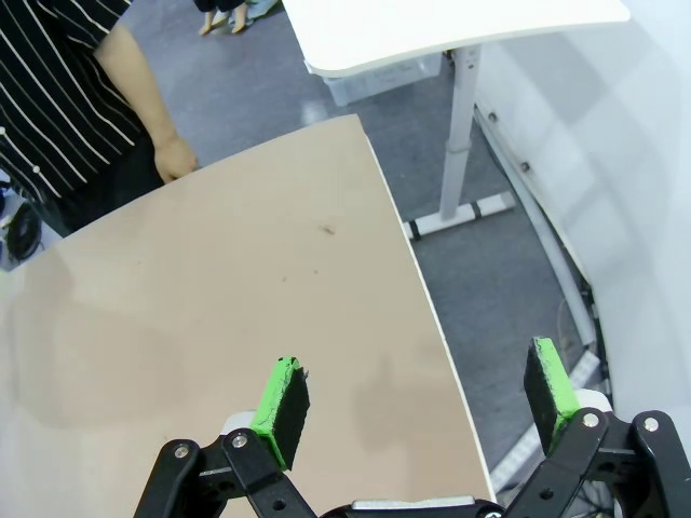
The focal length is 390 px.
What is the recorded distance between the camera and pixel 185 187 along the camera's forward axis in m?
0.443

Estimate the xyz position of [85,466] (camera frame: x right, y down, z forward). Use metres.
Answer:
(-0.291, 0.224, 0.328)

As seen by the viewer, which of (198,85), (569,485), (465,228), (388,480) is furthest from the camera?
(198,85)

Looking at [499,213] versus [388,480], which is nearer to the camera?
[388,480]

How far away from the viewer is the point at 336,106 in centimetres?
164.3

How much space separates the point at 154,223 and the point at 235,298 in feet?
0.465

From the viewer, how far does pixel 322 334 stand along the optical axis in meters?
0.390

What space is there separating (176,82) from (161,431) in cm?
187.3

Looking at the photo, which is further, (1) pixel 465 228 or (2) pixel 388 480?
(1) pixel 465 228

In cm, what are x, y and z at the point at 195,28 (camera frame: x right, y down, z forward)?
(-87.7, -139.2, 187.4)

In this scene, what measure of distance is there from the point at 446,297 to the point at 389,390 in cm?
81.0

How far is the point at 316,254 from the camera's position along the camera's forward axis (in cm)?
41.8

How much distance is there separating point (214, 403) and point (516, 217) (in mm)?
1137

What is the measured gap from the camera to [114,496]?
32.0cm

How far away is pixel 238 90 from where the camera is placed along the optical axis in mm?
1678

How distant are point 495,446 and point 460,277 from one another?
0.515 m

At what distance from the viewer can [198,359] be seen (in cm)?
37.7

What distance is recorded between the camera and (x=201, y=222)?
42.7 cm

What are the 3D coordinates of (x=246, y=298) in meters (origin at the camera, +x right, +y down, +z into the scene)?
(-0.104, 0.033, 0.400)

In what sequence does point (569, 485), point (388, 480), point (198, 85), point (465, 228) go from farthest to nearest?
point (198, 85)
point (465, 228)
point (388, 480)
point (569, 485)

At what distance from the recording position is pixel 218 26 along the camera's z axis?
187.0 centimetres

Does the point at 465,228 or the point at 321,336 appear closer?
the point at 321,336

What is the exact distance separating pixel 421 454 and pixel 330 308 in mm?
176
